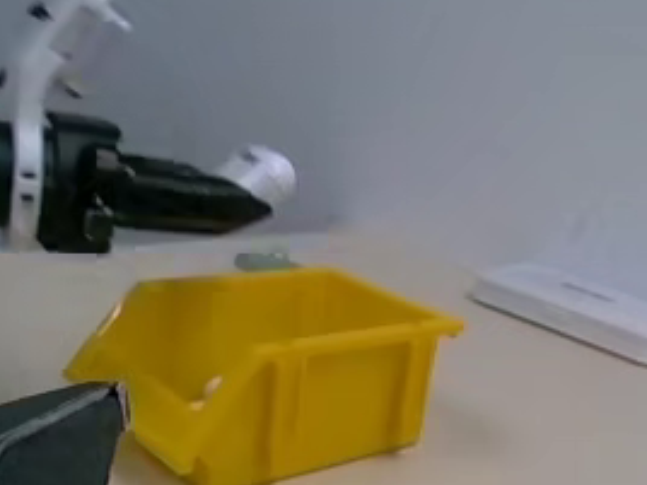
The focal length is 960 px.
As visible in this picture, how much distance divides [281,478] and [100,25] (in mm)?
230

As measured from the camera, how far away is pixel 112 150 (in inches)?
17.55

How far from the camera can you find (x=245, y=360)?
433 mm

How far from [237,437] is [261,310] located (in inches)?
5.64

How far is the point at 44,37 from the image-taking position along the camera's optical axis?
0.45 metres

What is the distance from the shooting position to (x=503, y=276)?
0.86 meters

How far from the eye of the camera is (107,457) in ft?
0.32

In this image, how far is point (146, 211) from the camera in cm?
45.3

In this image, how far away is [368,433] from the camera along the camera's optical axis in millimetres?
498

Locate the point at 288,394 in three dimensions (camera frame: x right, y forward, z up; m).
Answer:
(-0.016, 0.449, -0.072)

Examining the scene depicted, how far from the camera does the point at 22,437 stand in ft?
0.25

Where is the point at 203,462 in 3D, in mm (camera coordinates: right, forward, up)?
(-55, 431, -101)

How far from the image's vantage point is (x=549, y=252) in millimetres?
905

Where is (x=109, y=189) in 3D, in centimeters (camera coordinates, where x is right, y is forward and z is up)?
(-9.5, 43.9, 2.3)
